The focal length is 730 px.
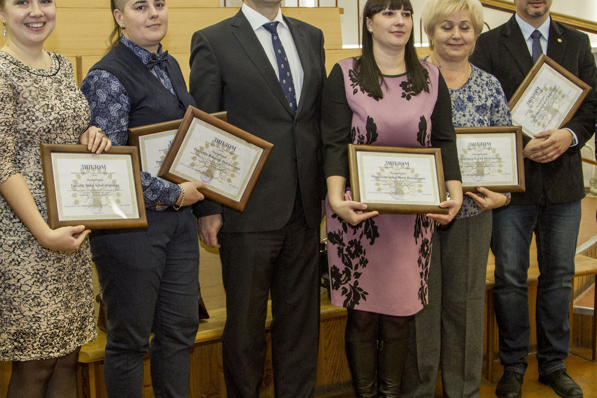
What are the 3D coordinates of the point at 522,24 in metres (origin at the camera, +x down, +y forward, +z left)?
(-0.66, 2.78, -0.84)

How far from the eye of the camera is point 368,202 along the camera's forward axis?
212 centimetres

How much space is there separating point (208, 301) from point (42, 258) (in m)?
1.30

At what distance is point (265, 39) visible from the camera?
2243 millimetres

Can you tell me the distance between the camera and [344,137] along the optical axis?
225 centimetres

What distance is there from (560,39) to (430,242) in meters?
0.99

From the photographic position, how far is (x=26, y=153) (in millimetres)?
1765

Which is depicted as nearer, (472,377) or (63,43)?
(472,377)

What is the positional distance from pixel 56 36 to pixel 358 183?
2598 mm

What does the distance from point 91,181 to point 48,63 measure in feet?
1.15

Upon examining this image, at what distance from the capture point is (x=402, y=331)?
2.39 m

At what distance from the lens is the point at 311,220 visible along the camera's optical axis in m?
2.27

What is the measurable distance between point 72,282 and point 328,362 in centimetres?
136

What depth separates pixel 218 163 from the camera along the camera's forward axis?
203cm

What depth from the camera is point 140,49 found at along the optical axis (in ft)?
6.62

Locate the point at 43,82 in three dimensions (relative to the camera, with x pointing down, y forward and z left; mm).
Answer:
(-289, 1787, 631)

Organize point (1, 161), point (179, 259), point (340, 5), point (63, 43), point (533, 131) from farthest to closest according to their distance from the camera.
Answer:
point (340, 5) > point (63, 43) > point (533, 131) > point (179, 259) > point (1, 161)

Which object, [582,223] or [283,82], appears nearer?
[283,82]

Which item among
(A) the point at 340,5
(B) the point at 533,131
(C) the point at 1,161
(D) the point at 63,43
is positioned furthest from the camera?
(A) the point at 340,5

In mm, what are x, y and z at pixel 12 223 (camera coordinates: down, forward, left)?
(59, 1744, 689)

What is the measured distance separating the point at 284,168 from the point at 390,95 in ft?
1.32

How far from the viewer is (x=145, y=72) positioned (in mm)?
2002

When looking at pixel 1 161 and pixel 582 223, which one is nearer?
pixel 1 161
